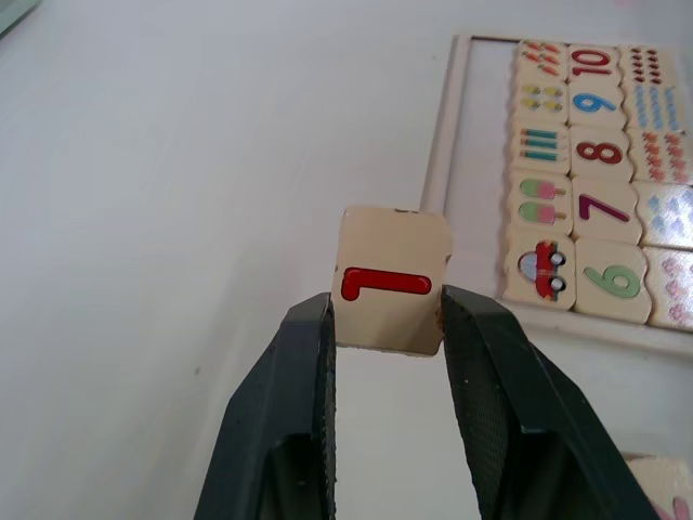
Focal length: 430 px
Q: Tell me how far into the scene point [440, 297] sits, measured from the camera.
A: 0.099 meters
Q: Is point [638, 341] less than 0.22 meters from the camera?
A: yes
